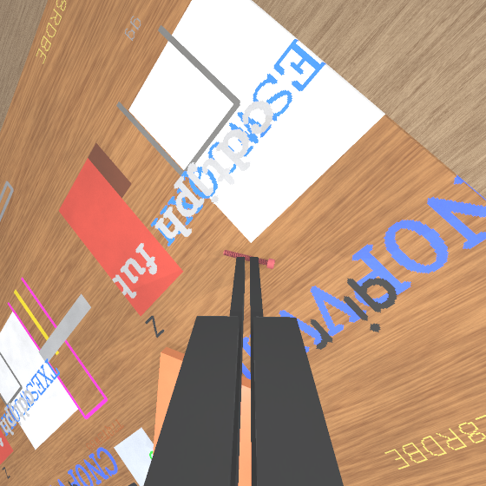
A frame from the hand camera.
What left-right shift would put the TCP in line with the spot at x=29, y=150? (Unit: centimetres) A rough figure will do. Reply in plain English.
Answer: About 21 centimetres left, I think.
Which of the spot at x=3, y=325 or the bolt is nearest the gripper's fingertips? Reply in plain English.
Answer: The nearer one: the bolt.
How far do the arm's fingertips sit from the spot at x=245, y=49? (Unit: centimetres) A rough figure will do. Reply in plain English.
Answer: About 13 centimetres from the spot at x=245, y=49.
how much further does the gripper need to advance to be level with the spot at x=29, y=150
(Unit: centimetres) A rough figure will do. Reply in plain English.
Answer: 9 centimetres ahead.
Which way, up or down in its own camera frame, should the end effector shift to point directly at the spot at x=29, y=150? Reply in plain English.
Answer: Up, in its own frame.
